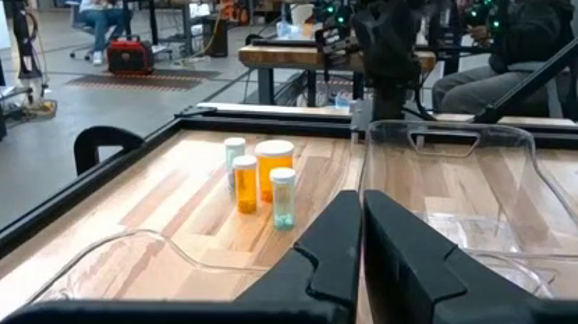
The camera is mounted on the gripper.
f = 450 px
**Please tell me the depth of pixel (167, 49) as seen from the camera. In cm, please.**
Pixel (167, 49) sits about 550.1 centimeters away.

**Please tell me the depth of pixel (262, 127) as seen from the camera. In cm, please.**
Pixel (262, 127) sits about 79.3 centimeters away.

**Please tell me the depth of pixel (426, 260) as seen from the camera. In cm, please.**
Pixel (426, 260) sits about 6.9 centimeters away.

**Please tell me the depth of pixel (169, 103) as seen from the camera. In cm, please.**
Pixel (169, 103) sits about 409.7 centimeters away.

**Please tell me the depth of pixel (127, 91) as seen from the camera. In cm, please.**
Pixel (127, 91) sits about 451.5 centimeters away.

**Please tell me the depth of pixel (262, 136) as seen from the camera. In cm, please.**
Pixel (262, 136) sits about 77.4 centimeters away.

